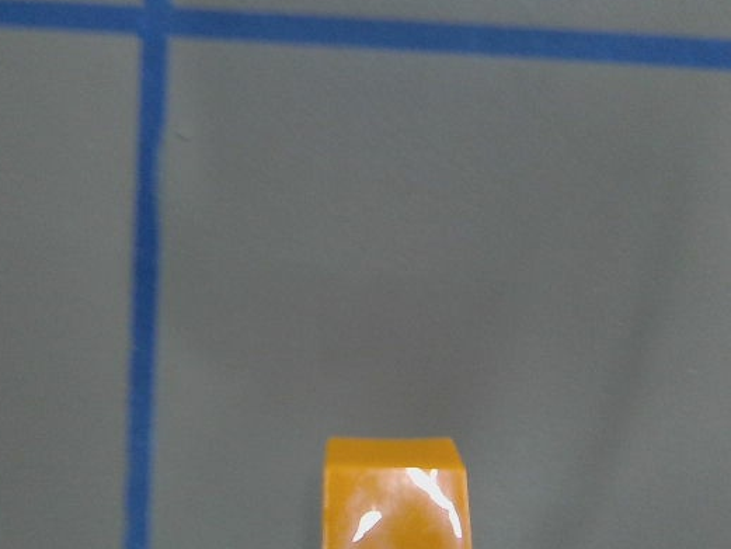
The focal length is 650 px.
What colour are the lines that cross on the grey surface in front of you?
Blue

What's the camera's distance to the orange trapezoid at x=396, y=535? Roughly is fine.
Estimated at 135 millimetres.

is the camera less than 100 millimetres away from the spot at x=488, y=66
No.

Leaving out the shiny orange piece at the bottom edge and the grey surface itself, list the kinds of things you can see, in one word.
Tape

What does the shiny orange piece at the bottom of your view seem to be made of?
It seems to be made of glossy plastic.

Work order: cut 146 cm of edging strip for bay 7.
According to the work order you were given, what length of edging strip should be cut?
The work order says to cut 146 cm of edging strip.

